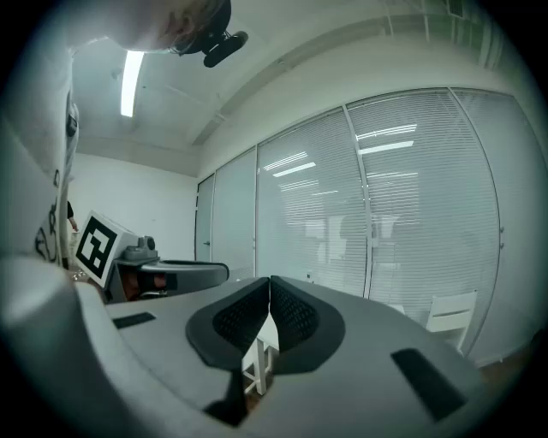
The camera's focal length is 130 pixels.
Is the surface at x=289, y=283 farther from the camera than the surface at x=338, y=231, or is it the other way around? -> The surface at x=338, y=231.
How far is the surface at x=189, y=128 located from the surface at x=289, y=283? -> 355 centimetres.
what depth is the surface at x=355, y=201 at -> 84 centimetres.
